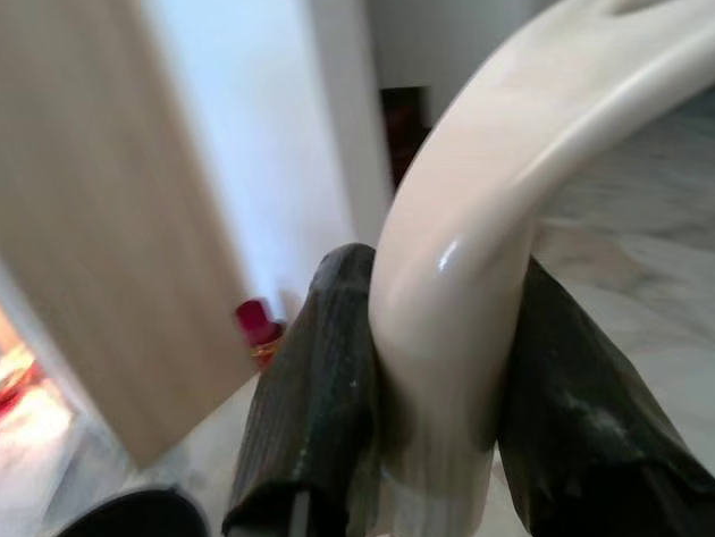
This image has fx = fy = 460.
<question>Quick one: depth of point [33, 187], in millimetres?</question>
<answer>That's 828 millimetres.</answer>
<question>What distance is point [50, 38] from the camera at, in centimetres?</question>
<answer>Depth: 81.2 centimetres.</answer>
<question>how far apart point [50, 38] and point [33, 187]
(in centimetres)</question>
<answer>Around 26.9 centimetres, point to point.</answer>
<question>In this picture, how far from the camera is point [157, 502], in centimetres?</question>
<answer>About 77.5 centimetres.</answer>
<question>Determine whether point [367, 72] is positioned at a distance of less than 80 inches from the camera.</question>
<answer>Yes</answer>
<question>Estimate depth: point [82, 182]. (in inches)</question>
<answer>The depth is 34.8 inches.</answer>
